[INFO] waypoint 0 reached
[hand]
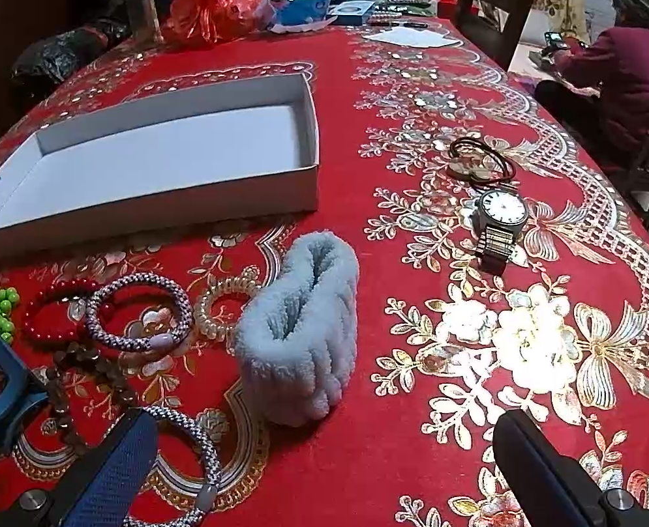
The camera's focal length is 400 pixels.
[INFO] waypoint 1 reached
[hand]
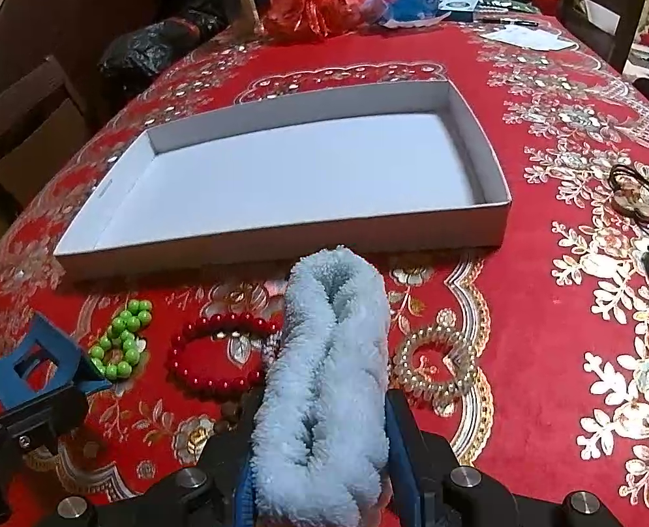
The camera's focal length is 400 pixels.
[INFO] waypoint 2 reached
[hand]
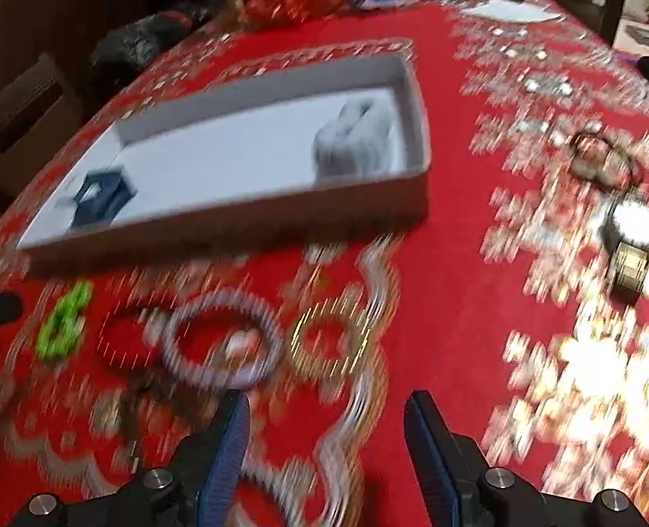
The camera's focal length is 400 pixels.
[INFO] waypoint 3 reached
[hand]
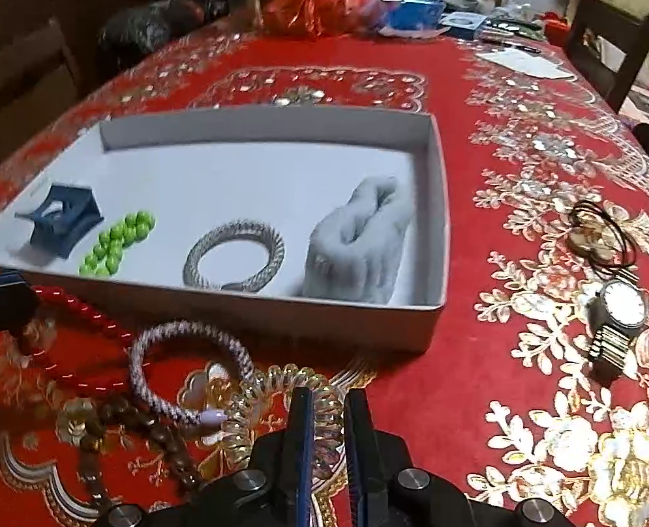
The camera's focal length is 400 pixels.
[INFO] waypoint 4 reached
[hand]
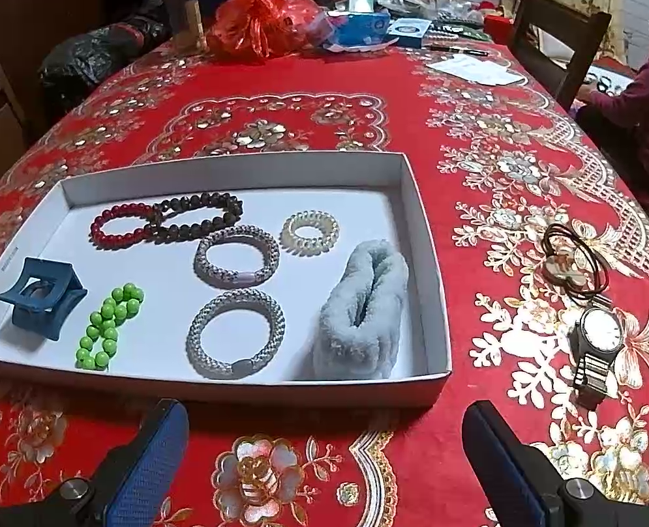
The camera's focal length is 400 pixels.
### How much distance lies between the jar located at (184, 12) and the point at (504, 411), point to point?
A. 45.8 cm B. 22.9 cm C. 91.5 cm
C

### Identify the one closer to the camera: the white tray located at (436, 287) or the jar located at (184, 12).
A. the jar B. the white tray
B

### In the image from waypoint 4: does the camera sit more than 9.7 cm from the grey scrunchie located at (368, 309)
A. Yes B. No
A

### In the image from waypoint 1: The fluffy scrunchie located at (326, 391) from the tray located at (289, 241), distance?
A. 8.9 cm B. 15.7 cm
B

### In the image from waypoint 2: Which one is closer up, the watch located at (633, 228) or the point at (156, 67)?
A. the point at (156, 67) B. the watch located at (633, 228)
B

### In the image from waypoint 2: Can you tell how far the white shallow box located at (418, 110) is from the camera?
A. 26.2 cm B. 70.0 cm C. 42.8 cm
A

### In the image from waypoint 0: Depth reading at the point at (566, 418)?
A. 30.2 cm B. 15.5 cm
B

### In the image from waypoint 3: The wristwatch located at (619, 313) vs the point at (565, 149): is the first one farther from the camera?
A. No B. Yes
A

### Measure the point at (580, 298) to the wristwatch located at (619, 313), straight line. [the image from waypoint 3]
2.9 cm

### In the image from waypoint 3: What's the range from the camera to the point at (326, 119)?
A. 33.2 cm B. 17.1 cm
A

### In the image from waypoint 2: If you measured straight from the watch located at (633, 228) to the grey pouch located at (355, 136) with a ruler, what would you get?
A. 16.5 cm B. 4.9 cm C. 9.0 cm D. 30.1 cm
A

